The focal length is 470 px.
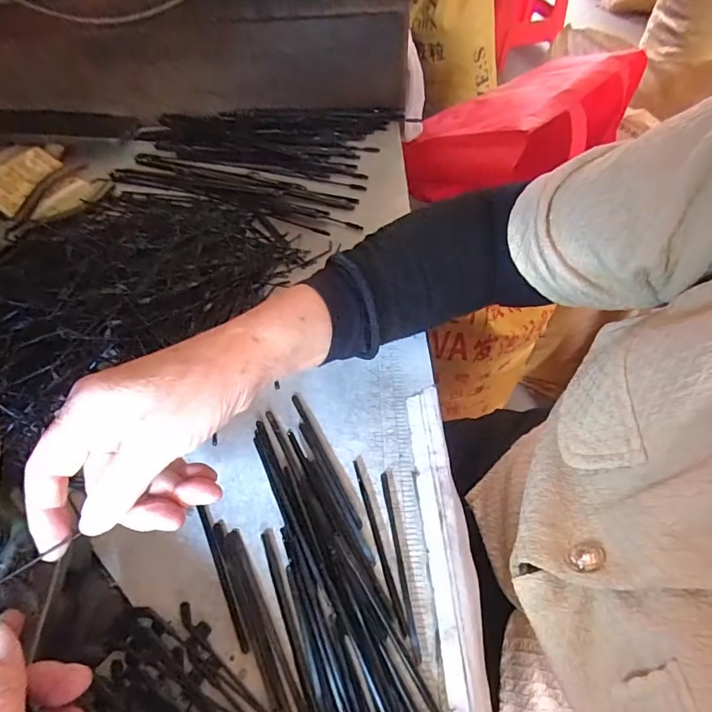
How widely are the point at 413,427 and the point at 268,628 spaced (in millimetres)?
143

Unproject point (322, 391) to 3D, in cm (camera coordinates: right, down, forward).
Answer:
(-2.4, 2.5, 33.0)

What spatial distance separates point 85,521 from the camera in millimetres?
220

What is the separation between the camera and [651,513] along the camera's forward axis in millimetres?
207

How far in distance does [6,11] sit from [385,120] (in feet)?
1.19

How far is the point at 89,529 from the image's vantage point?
22.1 centimetres

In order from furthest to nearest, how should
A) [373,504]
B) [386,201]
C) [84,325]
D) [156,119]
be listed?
[156,119], [386,201], [84,325], [373,504]

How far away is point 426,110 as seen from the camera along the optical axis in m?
1.51

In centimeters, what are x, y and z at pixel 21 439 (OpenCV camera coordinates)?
(-21.2, 5.3, 29.8)

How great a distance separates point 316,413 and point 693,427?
0.687 ft

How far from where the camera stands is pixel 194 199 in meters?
0.45

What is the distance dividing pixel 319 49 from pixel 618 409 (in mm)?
476

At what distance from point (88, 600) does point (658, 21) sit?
2.85m

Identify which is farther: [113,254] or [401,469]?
[113,254]

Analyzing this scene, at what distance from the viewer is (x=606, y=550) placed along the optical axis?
230mm

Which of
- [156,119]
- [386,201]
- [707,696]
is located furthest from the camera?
[156,119]

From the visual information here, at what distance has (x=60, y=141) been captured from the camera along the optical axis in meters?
0.47

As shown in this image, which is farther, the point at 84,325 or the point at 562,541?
the point at 84,325

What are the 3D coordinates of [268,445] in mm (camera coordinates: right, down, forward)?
(-57, 58, 305)

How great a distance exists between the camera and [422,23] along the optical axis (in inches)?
50.65

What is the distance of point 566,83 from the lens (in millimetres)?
675

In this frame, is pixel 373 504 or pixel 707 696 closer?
pixel 707 696

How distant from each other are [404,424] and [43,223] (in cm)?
36.3
